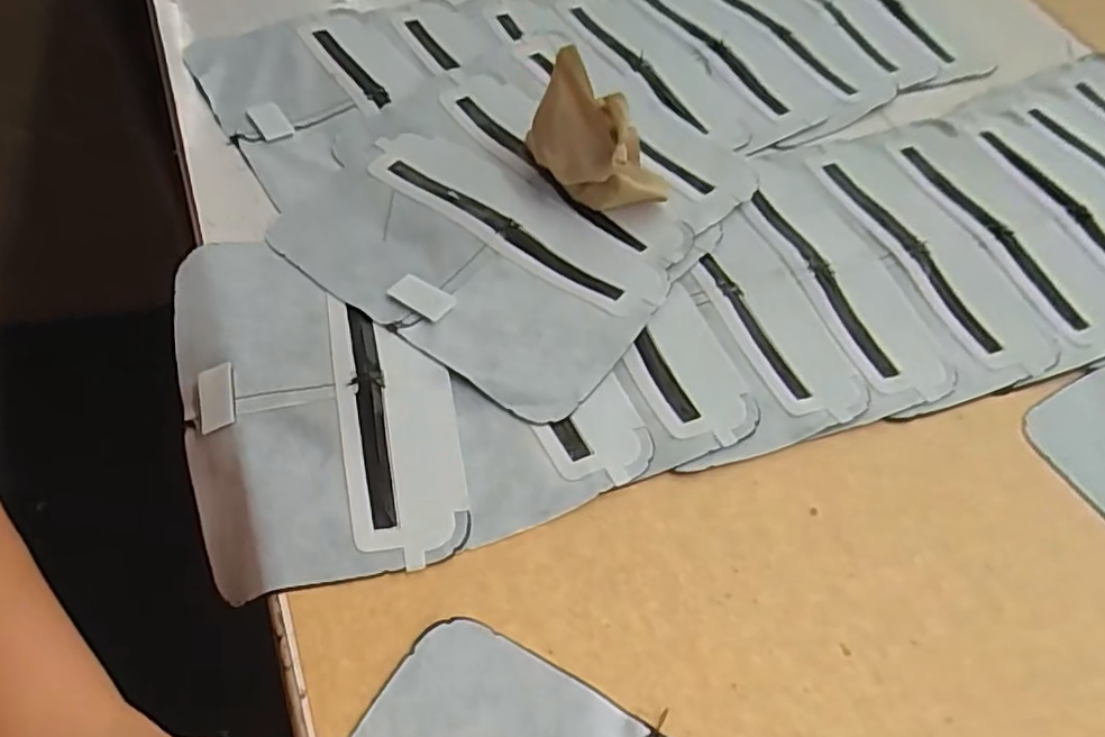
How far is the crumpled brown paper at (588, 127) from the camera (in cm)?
39.0
